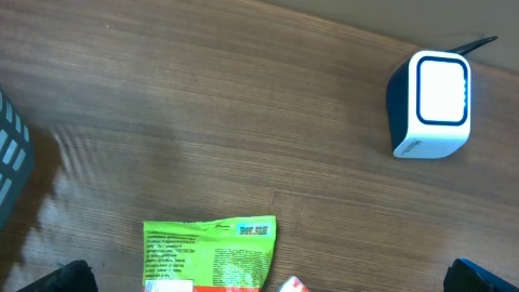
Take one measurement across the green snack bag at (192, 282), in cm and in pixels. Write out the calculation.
Physical span ≈ 12.1 cm
Edges: (143, 282), (263, 282)
Span in pixels = 263 - 143 = 120 px
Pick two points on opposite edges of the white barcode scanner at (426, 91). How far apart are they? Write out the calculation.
Physical span ≈ 10.4 cm
Edges: (390, 81), (471, 104)
Span in pixels = sqrt((471 - 390)^2 + (104 - 81)^2) = 84 px
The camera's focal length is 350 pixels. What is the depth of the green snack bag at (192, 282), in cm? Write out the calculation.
Depth = focal length * physical span / span in pixels = 350 * 12.1 / 120 = 35.3 cm
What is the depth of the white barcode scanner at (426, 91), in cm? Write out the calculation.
Depth = focal length * physical span / span in pixels = 350 * 10.4 / 84 = 43.3 cm
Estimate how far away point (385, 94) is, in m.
0.51
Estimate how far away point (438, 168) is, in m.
0.49
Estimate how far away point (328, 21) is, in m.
0.54
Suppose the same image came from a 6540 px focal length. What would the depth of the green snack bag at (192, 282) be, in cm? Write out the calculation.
Depth = focal length * physical span / span in pixels = 6540 * 12.1 / 120 = 659.5 cm
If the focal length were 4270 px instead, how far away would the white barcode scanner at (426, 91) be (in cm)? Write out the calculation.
Depth = focal length * physical span / span in pixels = 4270 * 10.4 / 84 = 528.7 cm
